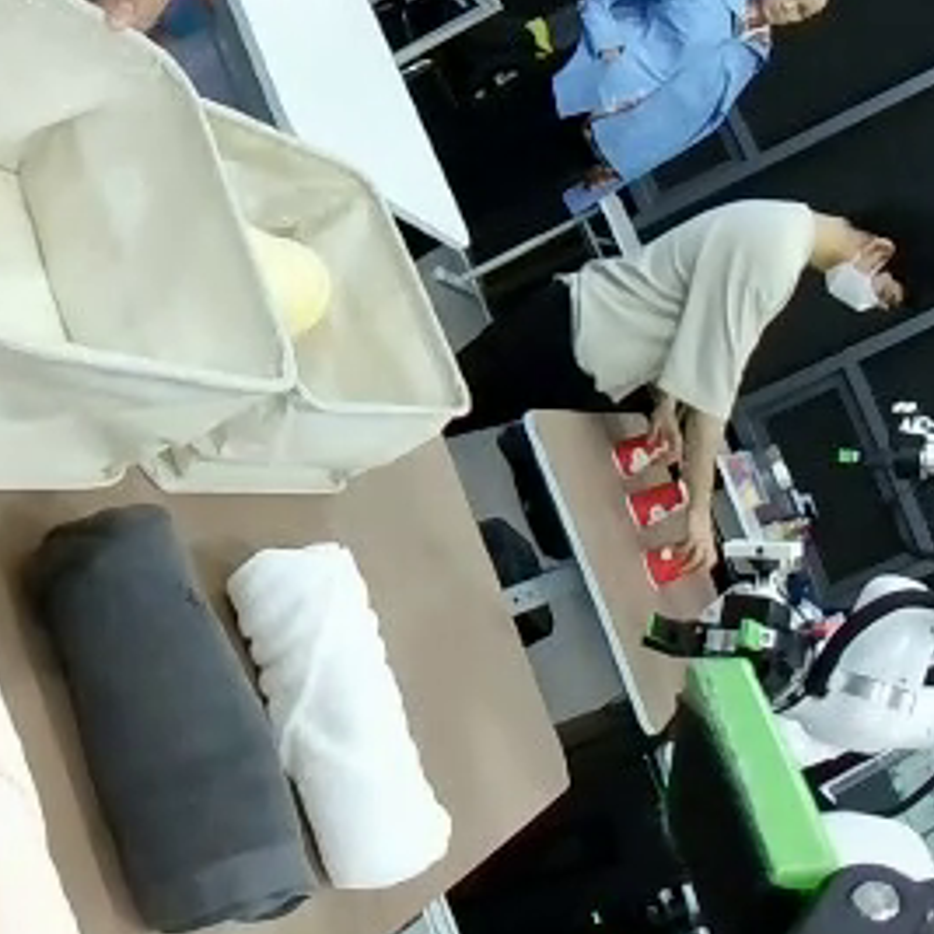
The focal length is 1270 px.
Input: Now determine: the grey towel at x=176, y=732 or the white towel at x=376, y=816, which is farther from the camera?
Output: The white towel.
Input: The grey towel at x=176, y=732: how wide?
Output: 8.5 cm.
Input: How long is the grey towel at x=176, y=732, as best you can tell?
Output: 19.9 cm.
